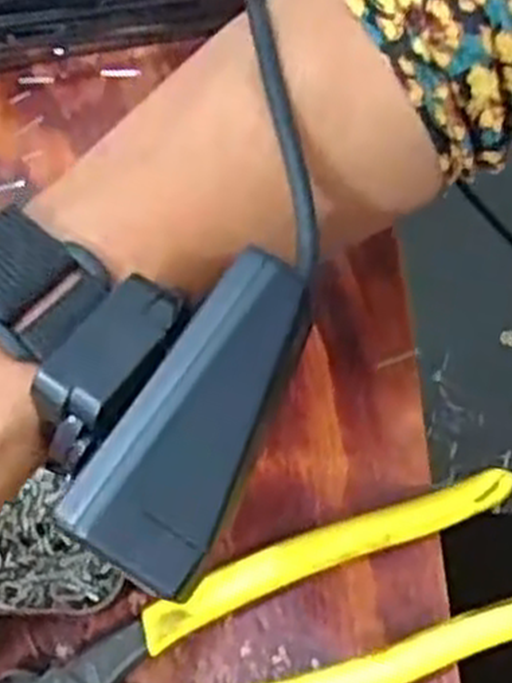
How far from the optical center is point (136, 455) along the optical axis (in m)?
0.20

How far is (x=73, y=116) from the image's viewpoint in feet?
1.32

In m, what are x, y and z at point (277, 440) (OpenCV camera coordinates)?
(0.007, 0.032, 0.329)

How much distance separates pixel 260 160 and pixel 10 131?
0.641 feet

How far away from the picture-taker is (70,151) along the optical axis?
391mm

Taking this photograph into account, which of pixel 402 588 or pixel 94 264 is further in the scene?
pixel 402 588

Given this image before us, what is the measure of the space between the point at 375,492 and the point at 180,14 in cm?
21.2

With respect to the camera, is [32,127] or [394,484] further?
[32,127]

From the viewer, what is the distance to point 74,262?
0.22 metres

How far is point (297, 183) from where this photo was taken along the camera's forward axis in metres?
0.23

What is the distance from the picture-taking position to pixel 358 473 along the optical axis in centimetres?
32.1

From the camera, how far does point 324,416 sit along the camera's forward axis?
1.077 ft

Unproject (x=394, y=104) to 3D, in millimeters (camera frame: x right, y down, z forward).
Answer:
(34, -59, 244)

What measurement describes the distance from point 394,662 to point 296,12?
17.9 centimetres

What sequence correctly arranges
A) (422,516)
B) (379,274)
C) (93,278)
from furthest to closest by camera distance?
1. (379,274)
2. (422,516)
3. (93,278)

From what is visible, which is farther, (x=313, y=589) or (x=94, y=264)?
(x=313, y=589)

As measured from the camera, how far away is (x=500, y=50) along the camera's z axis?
9.69 inches

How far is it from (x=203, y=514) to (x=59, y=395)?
0.04m

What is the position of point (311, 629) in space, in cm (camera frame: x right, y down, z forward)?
(1.6, 8.5, 30.3)

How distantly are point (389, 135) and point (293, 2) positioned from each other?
4.2cm

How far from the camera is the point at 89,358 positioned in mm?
205

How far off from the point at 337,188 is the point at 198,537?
3.72 inches

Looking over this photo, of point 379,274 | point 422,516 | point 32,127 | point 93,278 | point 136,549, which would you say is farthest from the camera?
point 32,127
